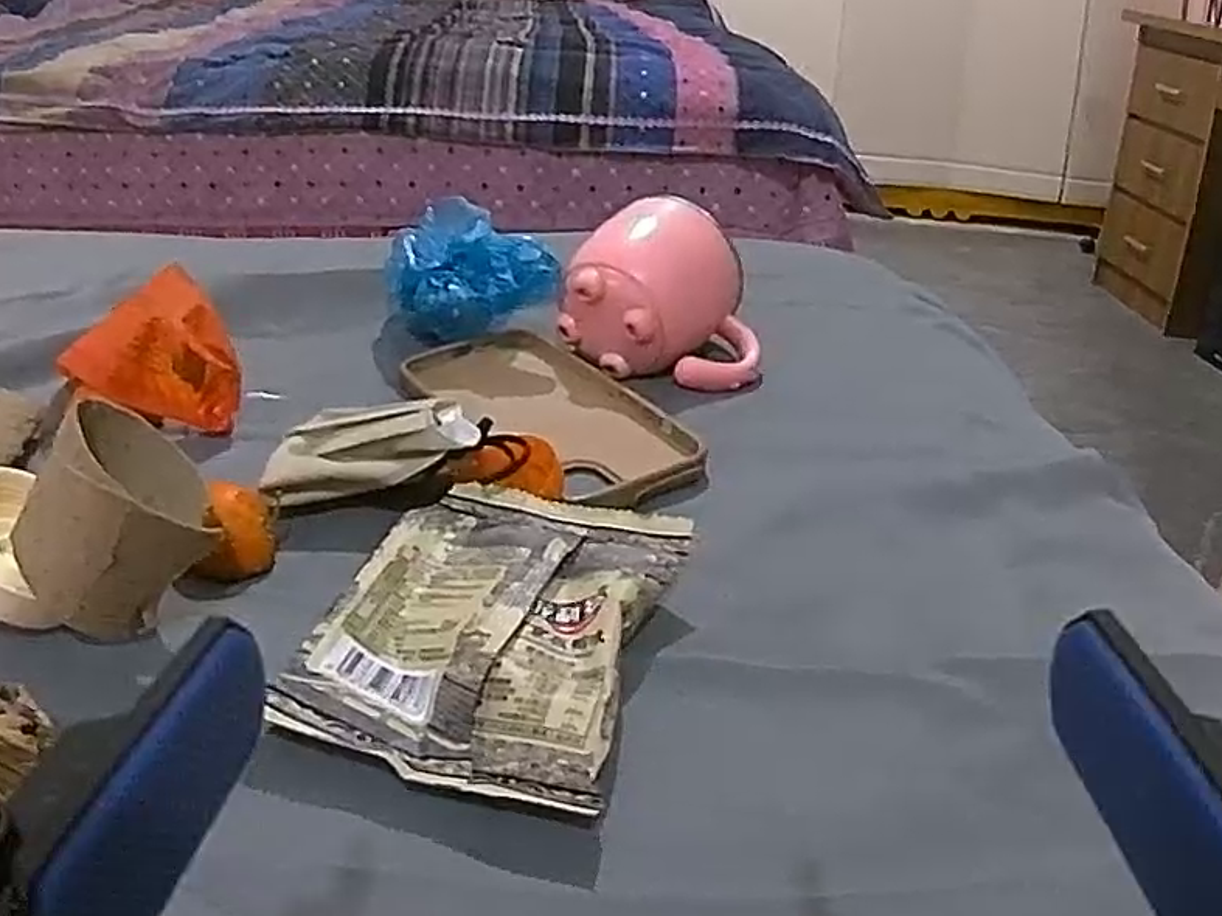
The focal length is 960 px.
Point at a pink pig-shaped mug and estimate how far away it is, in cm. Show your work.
Location: (652, 283)
Endpoints: (654, 372), (681, 199)
Size in the image = sqrt((681 - 654)**2 + (372 - 199)**2) = 175 px
Real size ~ 8.6 cm
Distance = focal length * real size / size in the image = 960 * 8.6 / 175 = 47.2 cm
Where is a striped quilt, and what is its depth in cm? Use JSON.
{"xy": [652, 73], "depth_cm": 133.8}
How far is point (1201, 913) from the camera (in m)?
0.066
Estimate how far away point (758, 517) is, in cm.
35.2
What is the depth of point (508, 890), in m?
0.197
